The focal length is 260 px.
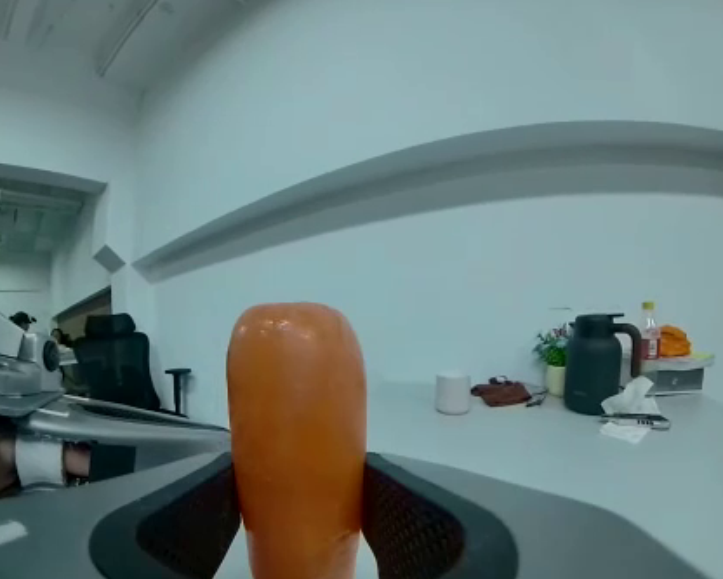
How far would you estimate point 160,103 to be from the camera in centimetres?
131.7

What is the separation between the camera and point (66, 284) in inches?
84.75

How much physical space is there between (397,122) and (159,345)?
176.4 cm

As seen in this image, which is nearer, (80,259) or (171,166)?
(171,166)

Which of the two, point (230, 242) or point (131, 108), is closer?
point (230, 242)

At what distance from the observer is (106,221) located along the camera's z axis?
1198 mm

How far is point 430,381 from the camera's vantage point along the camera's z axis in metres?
0.84

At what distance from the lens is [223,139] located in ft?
3.39

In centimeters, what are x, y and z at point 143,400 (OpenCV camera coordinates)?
(-128.9, 66.3, 114.3)

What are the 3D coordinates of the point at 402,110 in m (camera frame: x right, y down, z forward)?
(0.146, -0.555, 0.764)

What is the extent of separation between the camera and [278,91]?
3.077 ft

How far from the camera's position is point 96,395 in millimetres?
896

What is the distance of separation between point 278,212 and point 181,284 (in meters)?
0.77

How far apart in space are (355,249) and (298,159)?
38.3cm

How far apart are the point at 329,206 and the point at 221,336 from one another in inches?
31.51

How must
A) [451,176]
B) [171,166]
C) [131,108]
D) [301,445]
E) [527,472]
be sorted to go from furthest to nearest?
[131,108], [171,166], [451,176], [527,472], [301,445]

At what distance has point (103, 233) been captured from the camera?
1.21 metres

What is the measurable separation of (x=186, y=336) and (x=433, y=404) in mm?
1308

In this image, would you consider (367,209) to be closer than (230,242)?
Yes

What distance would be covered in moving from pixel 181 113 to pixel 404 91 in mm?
1324

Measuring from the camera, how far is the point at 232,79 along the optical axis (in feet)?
3.46

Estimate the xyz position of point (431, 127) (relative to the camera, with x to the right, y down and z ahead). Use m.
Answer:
(0.219, -0.469, 0.729)

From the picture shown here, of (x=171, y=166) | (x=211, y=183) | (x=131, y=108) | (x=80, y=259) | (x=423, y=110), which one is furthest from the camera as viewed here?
(x=80, y=259)
